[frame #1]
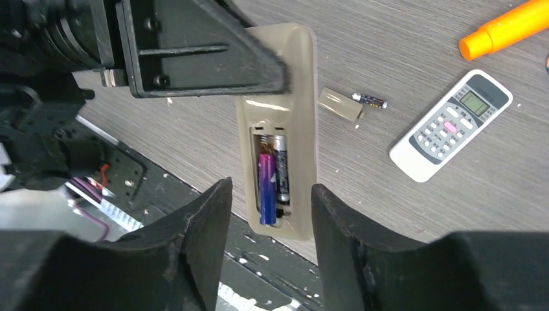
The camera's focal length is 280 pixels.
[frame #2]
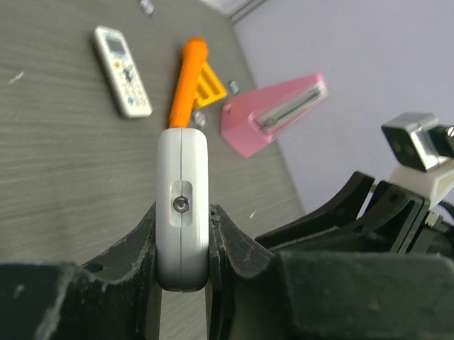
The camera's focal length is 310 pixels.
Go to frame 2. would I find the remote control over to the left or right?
Left
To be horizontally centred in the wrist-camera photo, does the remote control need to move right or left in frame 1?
Left
